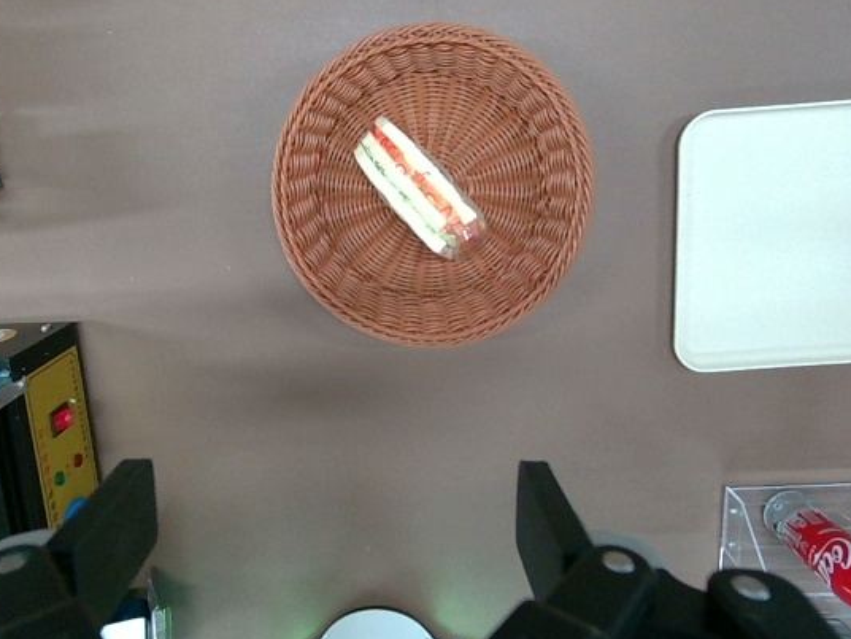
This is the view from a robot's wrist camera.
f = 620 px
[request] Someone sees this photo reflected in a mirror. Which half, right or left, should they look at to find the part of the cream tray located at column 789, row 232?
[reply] left
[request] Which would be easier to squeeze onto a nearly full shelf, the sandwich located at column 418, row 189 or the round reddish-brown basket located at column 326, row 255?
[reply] the sandwich
